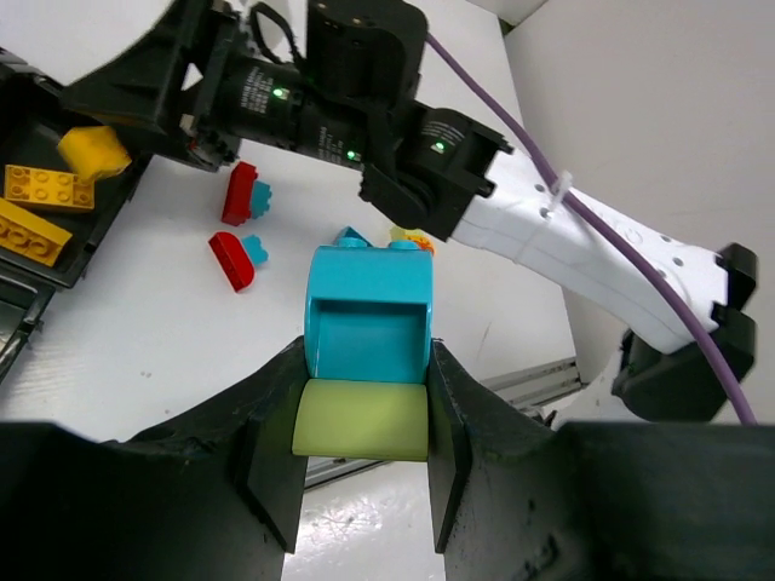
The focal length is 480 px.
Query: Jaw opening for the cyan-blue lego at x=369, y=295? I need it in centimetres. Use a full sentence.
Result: The real-world width of the cyan-blue lego at x=369, y=295 is close to 3.2 cm.
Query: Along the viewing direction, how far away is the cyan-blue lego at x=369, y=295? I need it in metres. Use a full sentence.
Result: In this image, the depth of the cyan-blue lego at x=369, y=295 is roughly 0.121 m.
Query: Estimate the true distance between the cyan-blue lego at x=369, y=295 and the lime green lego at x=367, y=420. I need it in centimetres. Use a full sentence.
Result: Going straight from the cyan-blue lego at x=369, y=295 to the lime green lego at x=367, y=420 covers 3.1 cm.
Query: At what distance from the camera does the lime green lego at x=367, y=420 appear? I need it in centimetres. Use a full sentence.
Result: The distance between the lens and the lime green lego at x=367, y=420 is 11.6 cm.
